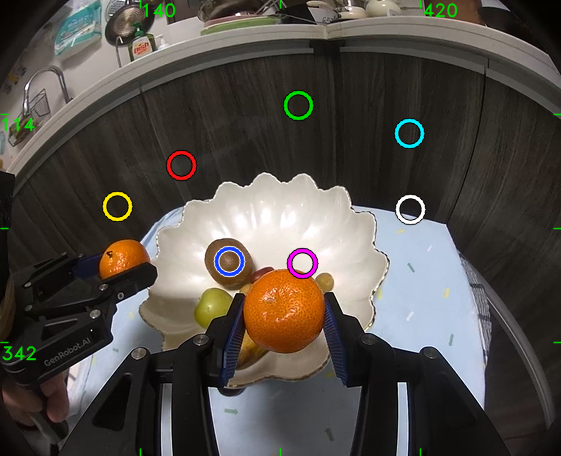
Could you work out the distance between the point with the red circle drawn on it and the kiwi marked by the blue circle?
About 32.8 centimetres.

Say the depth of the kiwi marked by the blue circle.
About 24.0 centimetres.

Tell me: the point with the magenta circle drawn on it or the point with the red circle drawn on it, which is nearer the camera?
The point with the magenta circle drawn on it.

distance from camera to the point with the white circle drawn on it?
About 40.0 centimetres.

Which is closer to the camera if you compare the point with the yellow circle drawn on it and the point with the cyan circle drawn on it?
The point with the cyan circle drawn on it.

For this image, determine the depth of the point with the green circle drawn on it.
About 44.9 centimetres.

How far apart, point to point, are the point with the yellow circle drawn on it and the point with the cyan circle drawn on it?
About 66.2 centimetres.

